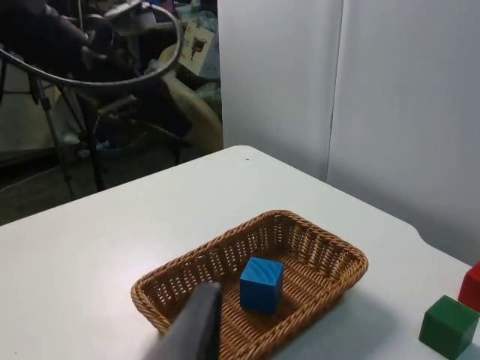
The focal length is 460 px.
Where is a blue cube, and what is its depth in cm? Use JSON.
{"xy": [260, 284], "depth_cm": 60.4}
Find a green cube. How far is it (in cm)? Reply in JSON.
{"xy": [448, 326], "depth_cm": 55.9}
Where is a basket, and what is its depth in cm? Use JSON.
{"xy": [346, 259], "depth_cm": 66.5}
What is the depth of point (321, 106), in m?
0.981
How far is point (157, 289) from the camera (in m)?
0.623
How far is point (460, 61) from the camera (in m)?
0.715
